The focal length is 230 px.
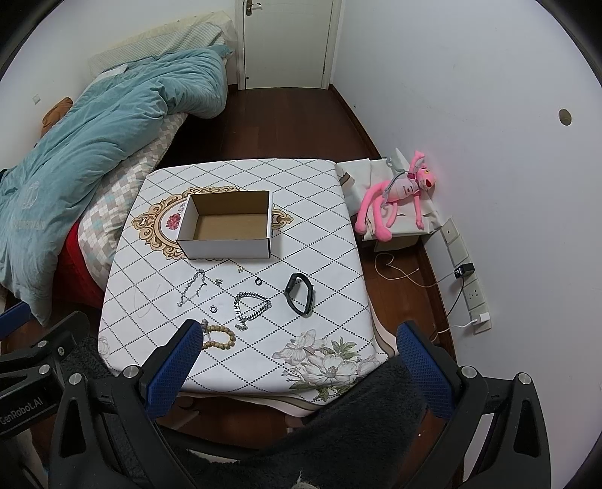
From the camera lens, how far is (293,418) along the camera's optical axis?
606mm

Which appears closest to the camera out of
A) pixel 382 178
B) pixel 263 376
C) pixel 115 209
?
pixel 263 376

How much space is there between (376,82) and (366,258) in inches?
43.81

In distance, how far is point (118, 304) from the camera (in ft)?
1.24

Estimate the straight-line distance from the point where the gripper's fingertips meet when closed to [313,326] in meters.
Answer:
0.29

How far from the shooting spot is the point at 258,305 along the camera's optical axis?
0.41 m

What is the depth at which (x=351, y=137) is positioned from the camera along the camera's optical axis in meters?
1.50

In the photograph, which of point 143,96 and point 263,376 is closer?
point 263,376

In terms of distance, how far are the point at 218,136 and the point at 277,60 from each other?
1.14 meters

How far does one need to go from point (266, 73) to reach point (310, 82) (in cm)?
46.2

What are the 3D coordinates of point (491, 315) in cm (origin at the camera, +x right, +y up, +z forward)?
(63.0, -19.6, 55.0)

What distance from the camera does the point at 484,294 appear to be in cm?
59.1

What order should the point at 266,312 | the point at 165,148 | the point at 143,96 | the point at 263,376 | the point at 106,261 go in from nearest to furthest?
the point at 263,376, the point at 266,312, the point at 106,261, the point at 143,96, the point at 165,148

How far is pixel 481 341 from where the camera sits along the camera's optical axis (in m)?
0.58

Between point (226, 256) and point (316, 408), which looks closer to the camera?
point (316, 408)

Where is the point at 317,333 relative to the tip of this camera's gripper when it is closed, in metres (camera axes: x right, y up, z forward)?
(0.031, -0.101, 0.267)

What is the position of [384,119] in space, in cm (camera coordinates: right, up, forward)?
(49.7, 80.1, 112.4)

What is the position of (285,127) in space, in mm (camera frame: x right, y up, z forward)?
(-103, 931, 1501)

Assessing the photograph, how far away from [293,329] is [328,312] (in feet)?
0.23

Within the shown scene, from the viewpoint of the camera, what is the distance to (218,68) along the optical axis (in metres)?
1.11

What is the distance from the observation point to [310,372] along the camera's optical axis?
358 mm

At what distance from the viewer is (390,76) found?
92.5 centimetres

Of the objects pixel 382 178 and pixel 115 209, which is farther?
pixel 382 178

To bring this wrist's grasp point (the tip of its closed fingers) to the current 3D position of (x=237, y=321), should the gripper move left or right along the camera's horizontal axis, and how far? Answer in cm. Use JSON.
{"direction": "left", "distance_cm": 11.2}

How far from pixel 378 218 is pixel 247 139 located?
1.08 meters

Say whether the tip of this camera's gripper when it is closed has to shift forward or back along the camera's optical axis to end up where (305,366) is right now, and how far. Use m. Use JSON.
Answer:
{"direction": "forward", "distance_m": 0.234}

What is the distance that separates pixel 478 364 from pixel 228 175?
1.03m
